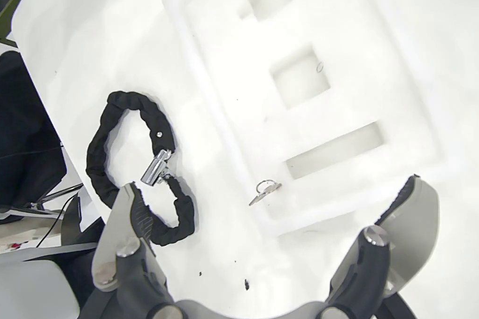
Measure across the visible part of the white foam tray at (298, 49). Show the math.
Physical size: about 22.7 cm
Edges: (210, 111), (406, 29)
Size in the image = sqrt((406 - 210)^2 + (111 - 29)^2) = 212 px
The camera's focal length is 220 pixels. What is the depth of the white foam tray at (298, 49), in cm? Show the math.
Distance = focal length * physical size / size in the image = 220 * 22.7 / 212 = 23.6 cm
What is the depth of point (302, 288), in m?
0.285
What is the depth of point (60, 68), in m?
0.374
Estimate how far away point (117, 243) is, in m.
0.090
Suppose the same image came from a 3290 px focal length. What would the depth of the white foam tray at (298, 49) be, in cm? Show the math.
Distance = focal length * physical size / size in the image = 3290 * 22.7 / 212 = 352.3 cm
